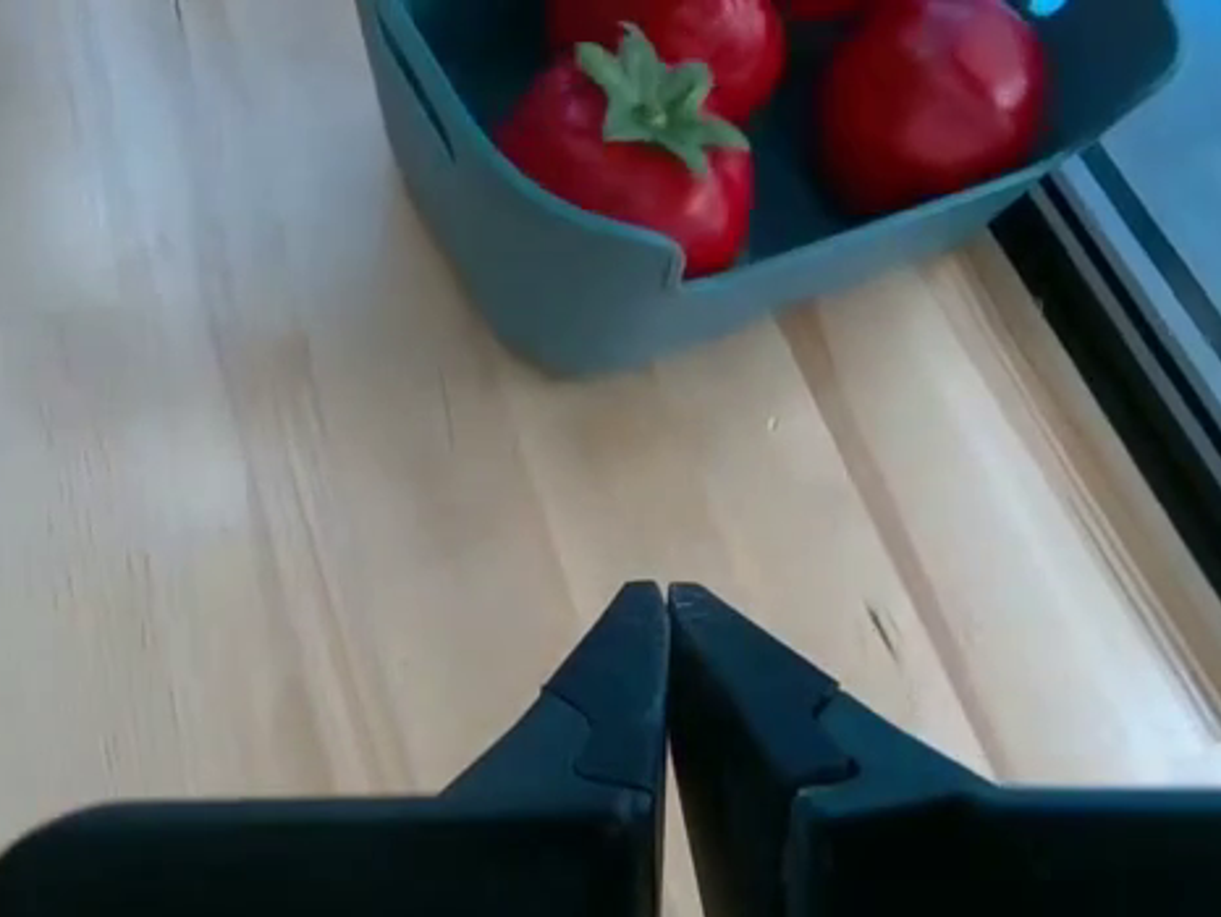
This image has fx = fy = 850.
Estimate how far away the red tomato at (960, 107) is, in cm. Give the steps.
True size: about 6.1 cm
Edge pixels: (821, 107), (1044, 107)
Size in the image = 1044 - 821 = 223 px
Distance = focal length * true size / size in the image = 850 * 6.1 / 223 = 23.3 cm
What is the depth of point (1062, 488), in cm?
25.2
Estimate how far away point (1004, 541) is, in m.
0.24
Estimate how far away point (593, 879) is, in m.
0.04
